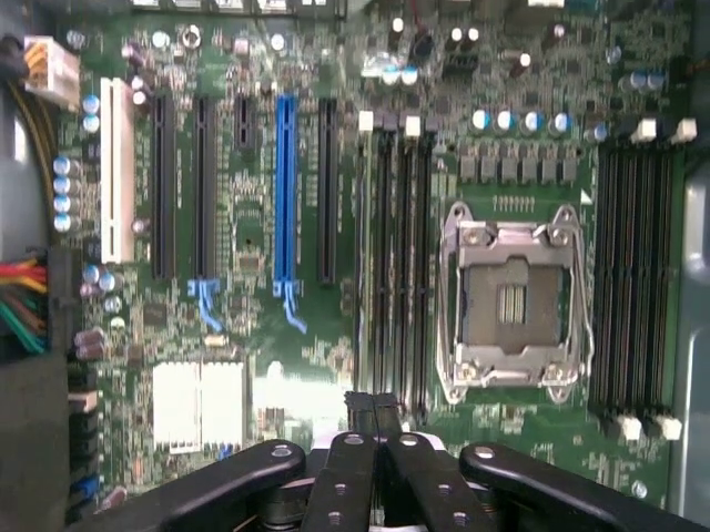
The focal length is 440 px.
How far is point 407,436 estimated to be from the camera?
4.48 inches

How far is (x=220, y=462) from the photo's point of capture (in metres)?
0.09

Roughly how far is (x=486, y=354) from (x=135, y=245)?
187 mm

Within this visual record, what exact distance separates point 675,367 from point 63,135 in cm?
33.9

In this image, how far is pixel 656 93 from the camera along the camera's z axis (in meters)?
0.23

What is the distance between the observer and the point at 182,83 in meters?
0.22

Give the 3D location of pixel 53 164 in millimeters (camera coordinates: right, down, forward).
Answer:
(-150, -53, 216)

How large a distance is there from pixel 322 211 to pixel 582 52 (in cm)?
15.8

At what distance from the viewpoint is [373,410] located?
136 millimetres

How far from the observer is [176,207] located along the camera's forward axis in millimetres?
221

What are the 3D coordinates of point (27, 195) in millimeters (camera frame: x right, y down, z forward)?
(-156, -36, 207)

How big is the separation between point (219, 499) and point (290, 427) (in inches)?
5.91

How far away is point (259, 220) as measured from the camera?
0.731 feet

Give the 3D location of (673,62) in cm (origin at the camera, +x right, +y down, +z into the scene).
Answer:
(16.6, -10.9, 22.5)

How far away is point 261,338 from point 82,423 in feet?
0.32

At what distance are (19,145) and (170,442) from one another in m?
0.16

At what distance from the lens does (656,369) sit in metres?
0.23

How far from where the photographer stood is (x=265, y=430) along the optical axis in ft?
0.75
